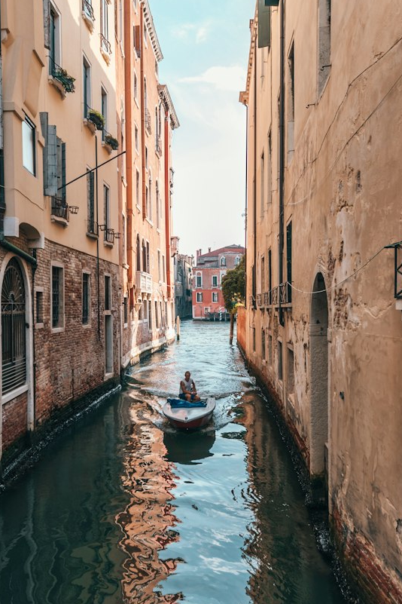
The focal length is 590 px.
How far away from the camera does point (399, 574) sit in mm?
4266

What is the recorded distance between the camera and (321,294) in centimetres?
797

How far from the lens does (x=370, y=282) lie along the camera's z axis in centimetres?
496

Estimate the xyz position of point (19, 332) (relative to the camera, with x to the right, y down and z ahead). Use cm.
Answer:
(-310, 51, 995)

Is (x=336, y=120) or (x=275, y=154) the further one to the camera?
(x=275, y=154)

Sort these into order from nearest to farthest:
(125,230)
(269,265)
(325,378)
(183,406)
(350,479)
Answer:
(350,479)
(325,378)
(183,406)
(269,265)
(125,230)

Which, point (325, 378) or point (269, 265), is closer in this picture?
point (325, 378)

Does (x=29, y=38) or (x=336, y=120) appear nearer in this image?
(x=336, y=120)

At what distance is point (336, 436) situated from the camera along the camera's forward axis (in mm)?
6193

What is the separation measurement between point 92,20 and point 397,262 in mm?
13206

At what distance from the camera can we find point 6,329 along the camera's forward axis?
9.22 m

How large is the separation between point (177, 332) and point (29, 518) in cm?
3684

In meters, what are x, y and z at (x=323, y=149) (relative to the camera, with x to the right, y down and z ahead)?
(1.51, -1.89, 7.26)

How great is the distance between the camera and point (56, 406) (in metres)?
11.8

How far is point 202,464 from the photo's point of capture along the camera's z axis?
10386mm

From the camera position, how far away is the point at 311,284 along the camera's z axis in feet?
26.8

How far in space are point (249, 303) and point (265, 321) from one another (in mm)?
6873

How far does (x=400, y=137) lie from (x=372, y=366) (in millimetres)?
1831

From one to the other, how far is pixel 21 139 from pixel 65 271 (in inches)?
161

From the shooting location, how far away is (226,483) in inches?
364

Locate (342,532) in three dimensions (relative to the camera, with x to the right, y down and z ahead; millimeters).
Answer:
(1365, 2218, 5819)

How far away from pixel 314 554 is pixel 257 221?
15.0 metres

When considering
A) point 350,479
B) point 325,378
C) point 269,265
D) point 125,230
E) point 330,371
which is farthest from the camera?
point 125,230
